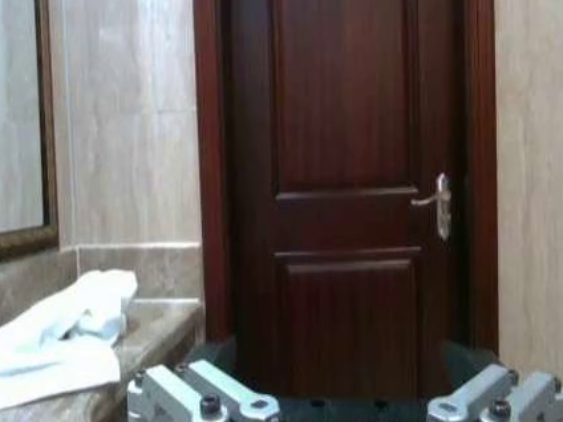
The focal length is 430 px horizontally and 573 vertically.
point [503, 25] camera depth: 1.153 meters
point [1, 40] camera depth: 1.341 meters
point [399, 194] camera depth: 1.301 meters
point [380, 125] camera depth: 1.300 meters
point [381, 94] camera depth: 1.296 meters
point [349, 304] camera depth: 1.340 meters
